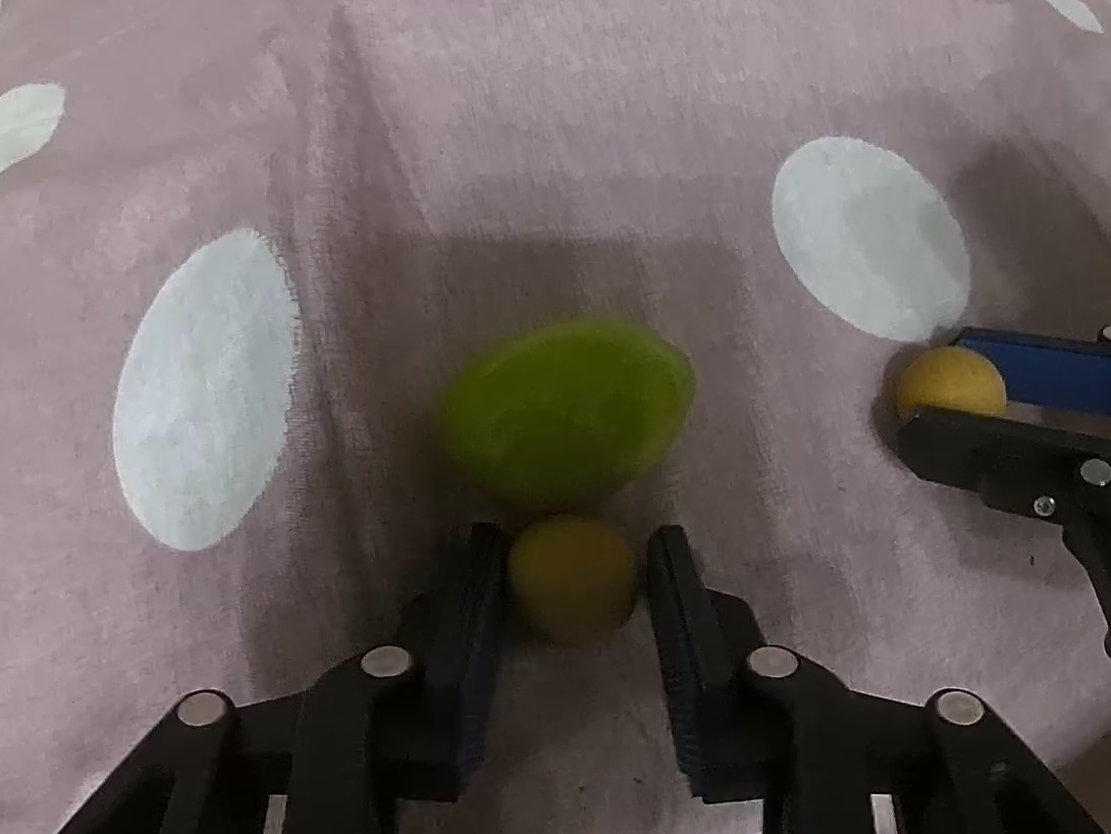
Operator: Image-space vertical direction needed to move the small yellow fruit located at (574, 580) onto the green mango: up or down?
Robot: up
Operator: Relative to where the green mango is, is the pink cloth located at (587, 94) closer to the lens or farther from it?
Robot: farther
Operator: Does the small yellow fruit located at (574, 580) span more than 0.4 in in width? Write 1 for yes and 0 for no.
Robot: 1
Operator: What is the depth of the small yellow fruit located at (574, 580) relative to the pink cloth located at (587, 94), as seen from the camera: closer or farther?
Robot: closer
